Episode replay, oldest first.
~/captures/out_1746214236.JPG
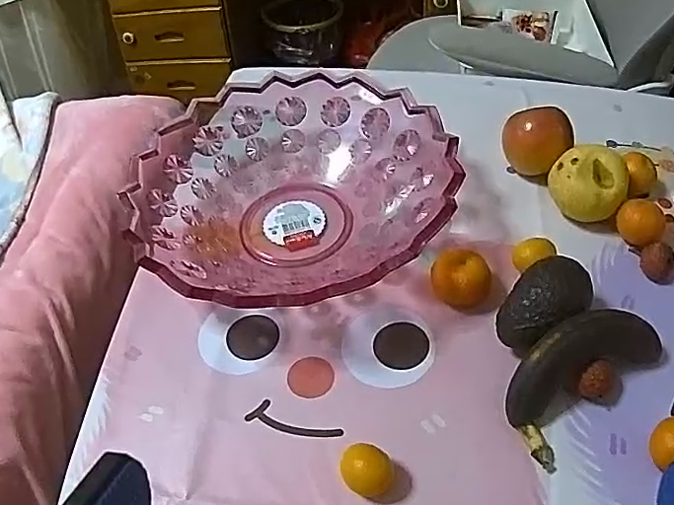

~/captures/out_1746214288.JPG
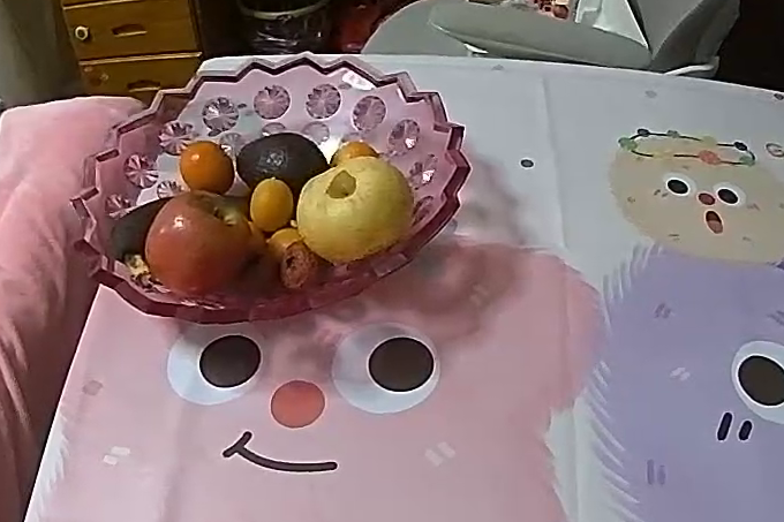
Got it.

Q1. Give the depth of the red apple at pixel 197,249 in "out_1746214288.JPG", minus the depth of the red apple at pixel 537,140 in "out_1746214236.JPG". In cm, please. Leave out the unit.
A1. -12.1

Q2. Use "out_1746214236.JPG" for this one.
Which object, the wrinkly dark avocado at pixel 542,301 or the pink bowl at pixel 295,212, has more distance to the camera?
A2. pink bowl

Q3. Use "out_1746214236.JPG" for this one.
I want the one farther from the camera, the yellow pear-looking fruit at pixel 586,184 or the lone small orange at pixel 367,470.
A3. yellow pear-looking fruit

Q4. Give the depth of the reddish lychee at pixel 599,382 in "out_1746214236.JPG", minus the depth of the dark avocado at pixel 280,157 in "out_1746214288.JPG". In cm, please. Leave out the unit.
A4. -8.7

